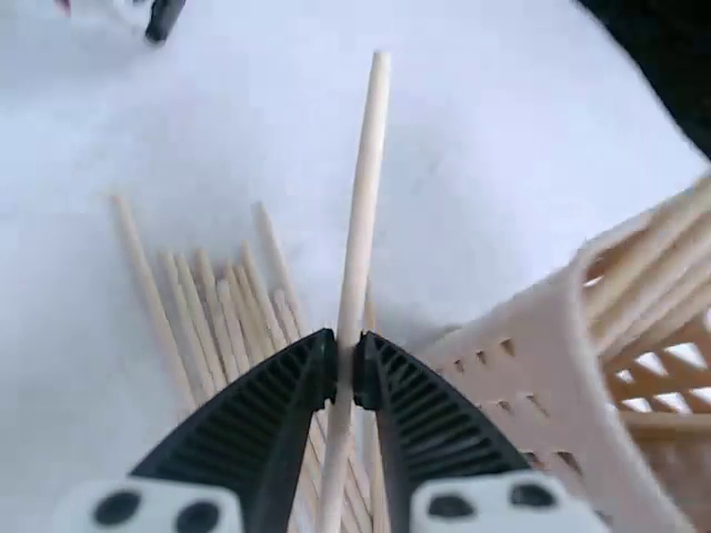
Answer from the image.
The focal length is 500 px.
Depth to the spot at <320, 203>, please. Give it in cm.

28.2 centimeters

Hey, which is nearer the camera, the spot at <252, 144> or the spot at <410, 471>?

the spot at <410, 471>

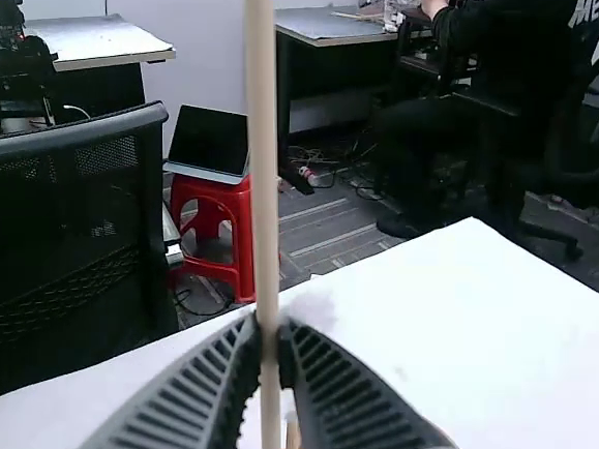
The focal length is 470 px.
Depth to the spot at <505, 312>, please. Give it in cm.

54.0 centimeters

Hey, which is nearer the camera, the red stool seen at <212, 216> or the black chair seen at <58, 222>?

the black chair

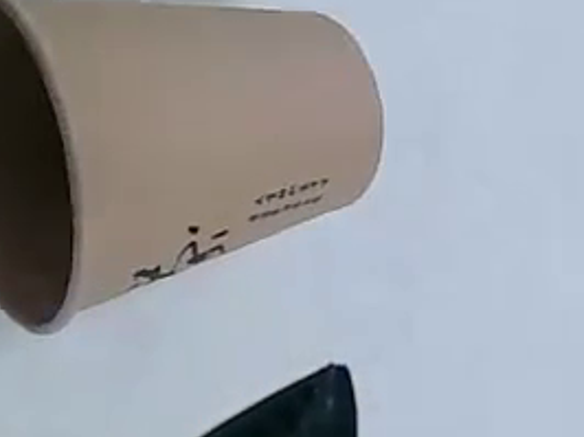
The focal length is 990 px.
Depth to the spot at <506, 435>, please. Give it in cm.

31.9 centimeters

Hey, which is nearer the camera, the spot at <189, 71> or the spot at <407, 405>?

the spot at <189, 71>

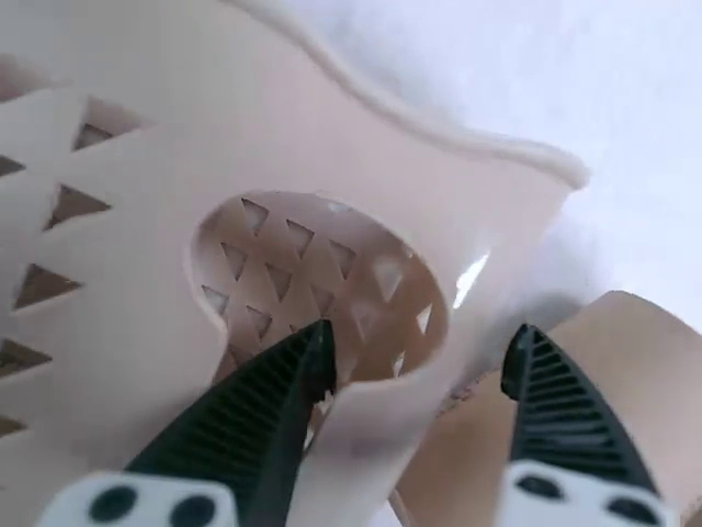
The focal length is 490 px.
Depth to the spot at <452, 78>, please. Give it in cm.

17.2 centimeters

Hey, which is nearer the camera, the spot at <601, 260> or the spot at <402, 44>?

the spot at <402, 44>

